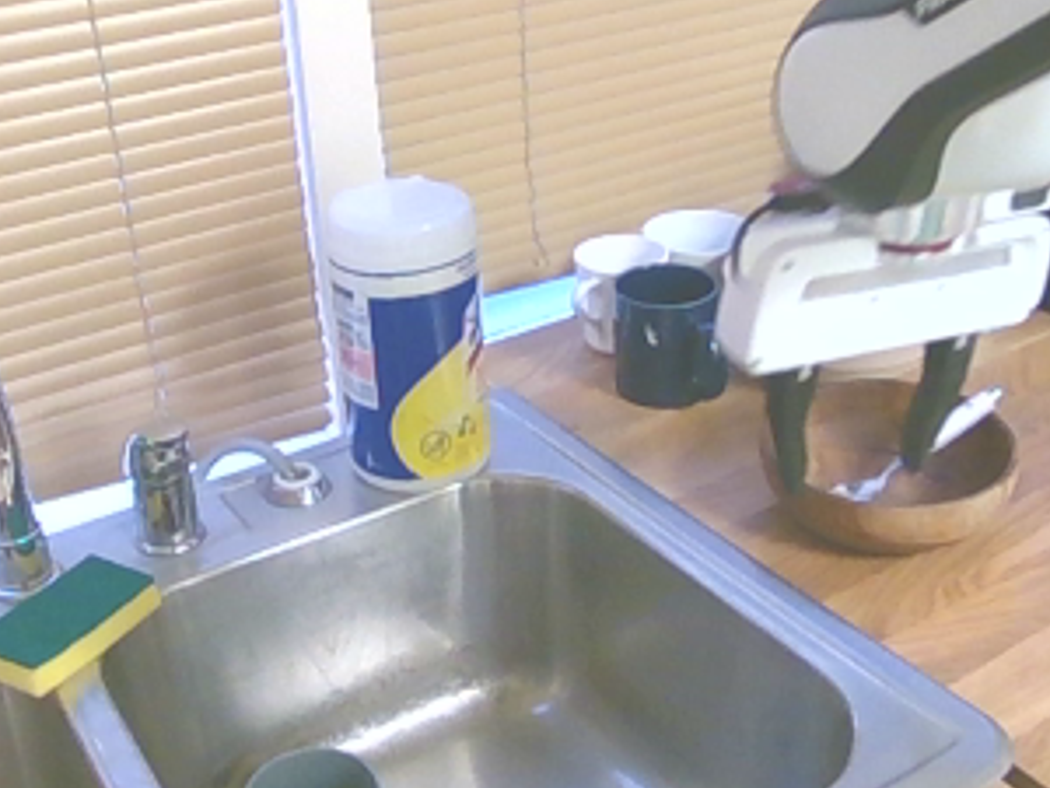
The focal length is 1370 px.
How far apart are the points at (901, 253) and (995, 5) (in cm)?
24.4
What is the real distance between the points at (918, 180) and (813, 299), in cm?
16.4
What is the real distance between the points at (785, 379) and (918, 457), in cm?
12.2
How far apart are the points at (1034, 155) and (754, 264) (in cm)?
16.9
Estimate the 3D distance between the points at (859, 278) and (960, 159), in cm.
17.2
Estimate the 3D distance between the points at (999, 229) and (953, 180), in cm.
17.6
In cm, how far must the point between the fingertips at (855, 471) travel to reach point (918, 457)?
4.1
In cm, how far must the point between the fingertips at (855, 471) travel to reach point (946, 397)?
6.9
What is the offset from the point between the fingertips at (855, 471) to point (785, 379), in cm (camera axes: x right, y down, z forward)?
-5.4, -5.9, -5.2
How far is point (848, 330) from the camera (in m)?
0.75
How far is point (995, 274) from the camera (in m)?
0.78
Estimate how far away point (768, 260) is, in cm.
71.7
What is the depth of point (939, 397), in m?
0.81
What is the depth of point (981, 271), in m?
0.77
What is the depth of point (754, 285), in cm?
72.5
